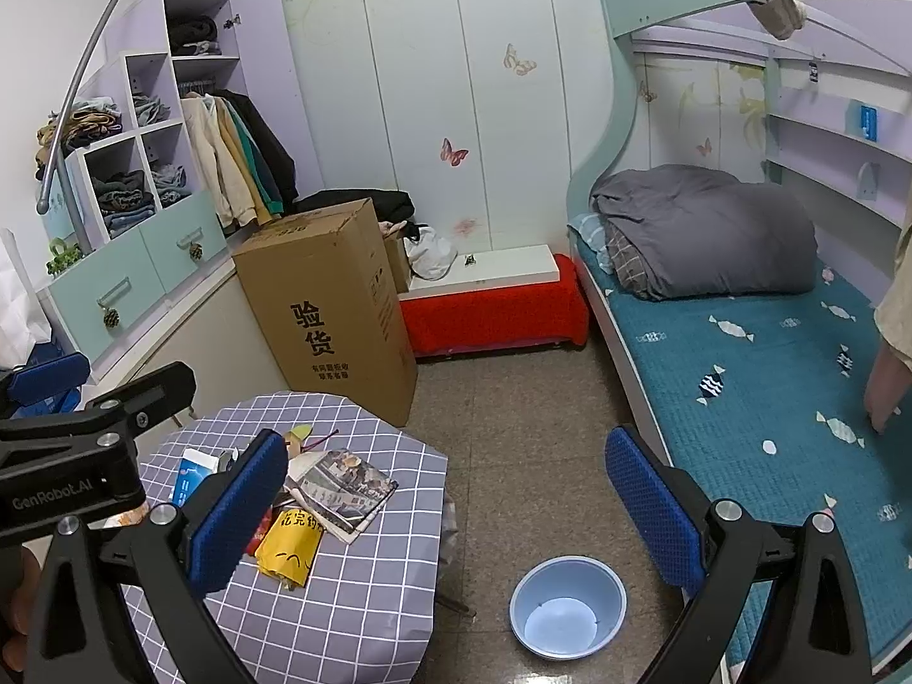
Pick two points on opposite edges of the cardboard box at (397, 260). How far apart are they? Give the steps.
Physical size ~ 24.8 cm
Endpoints: (391, 235), (406, 291)
Size in the image = sqrt((406 - 391)**2 + (291 - 235)**2) = 58 px
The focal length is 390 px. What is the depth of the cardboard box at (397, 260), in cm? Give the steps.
Distance = focal length * physical size / size in the image = 390 * 24.8 / 58 = 166.8 cm
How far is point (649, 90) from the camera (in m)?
1.378
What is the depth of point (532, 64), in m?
1.401
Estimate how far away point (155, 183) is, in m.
0.989
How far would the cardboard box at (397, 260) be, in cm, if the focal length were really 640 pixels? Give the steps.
Distance = focal length * physical size / size in the image = 640 * 24.8 / 58 = 273.7 cm
